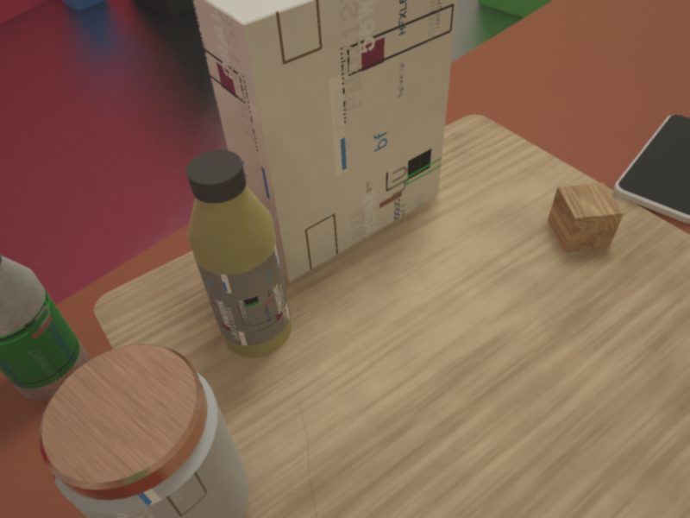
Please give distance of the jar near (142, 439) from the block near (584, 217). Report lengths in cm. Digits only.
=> 33.7
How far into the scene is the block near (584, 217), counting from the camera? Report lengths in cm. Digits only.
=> 41.7
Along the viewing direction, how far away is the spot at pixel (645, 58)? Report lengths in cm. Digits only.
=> 64.7
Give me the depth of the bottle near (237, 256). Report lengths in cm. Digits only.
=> 31.7
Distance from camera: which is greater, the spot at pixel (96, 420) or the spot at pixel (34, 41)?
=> spot at pixel (34, 41)
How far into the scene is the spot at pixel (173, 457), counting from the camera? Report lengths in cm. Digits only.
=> 22.8
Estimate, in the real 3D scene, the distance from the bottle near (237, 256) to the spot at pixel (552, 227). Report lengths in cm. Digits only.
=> 27.2
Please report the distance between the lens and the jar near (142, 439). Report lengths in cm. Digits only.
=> 23.1
